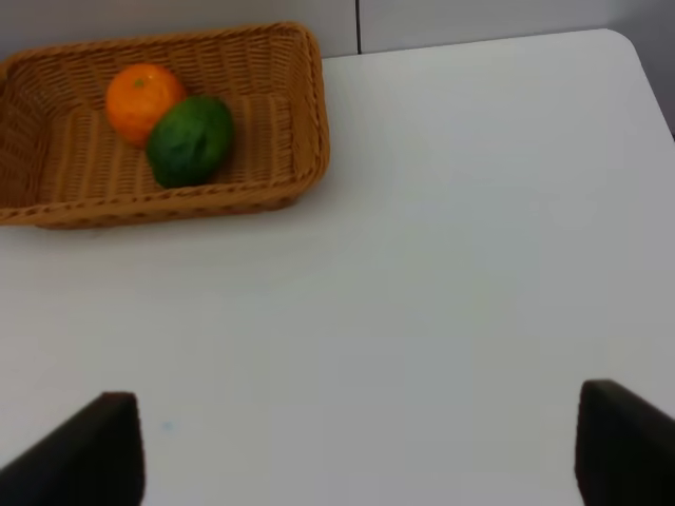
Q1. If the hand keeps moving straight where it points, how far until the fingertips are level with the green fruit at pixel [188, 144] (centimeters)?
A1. 42.8 cm

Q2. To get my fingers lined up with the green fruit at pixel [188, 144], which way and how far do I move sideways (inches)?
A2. 4.5 in left

